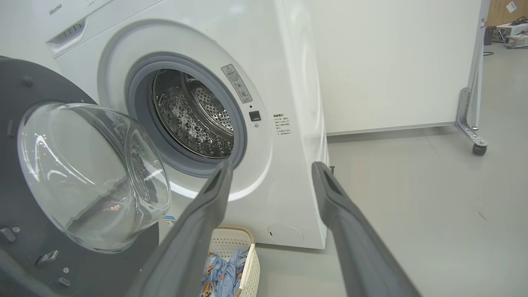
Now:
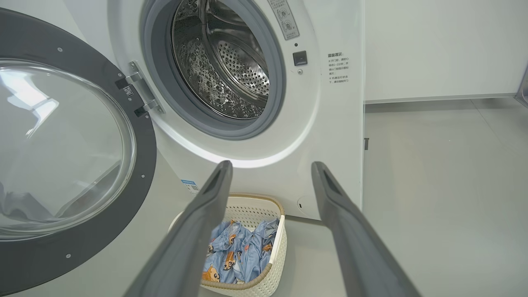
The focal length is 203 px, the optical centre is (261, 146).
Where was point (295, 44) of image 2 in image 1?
[250, 106]
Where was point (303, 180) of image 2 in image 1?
[269, 210]
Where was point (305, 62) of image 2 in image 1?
[259, 119]
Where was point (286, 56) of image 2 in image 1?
[244, 114]
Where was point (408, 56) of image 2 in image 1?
[360, 95]
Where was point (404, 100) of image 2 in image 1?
[362, 130]
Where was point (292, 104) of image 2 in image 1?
[253, 149]
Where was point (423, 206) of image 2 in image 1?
[378, 226]
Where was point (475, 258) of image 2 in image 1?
[421, 271]
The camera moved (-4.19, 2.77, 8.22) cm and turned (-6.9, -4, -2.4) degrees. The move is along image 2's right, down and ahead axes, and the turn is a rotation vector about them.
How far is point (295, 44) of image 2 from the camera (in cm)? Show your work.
Match in image 1: (250, 106)
Lens distortion: small
Corrected for the turn = (250, 106) rotated by (6.9, 4, 2.4) degrees = (266, 80)
Shift in y = 80 - 44 = 36 px
Pixels from centre = 80 - 146 = -66 px
Depth = (focal length * move down - pixels from centre * move ahead) / shift = (203 * 2.77 - (-66) * 8.22) / 36 = (562.31 - (-542.52)) / 36 = 1104.83 / 36 = 30.7 cm
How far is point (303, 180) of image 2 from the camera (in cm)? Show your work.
Match in image 1: (269, 210)
Lens distortion: small
Corrected for the turn = (269, 210) rotated by (6.9, 4, 2.4) degrees = (281, 185)
Shift in x = 281 - 303 = -22 px
Pixels from centre = 281 - 261 = 20 px
Depth = (focal length * move right - pixels from centre * move ahead) / shift = (203 * (-4.19) - 20 * 8.22) / (-22) = (-850.57 - 164.4) / (-22) = -1014.97 / (-22) = 46.1 cm
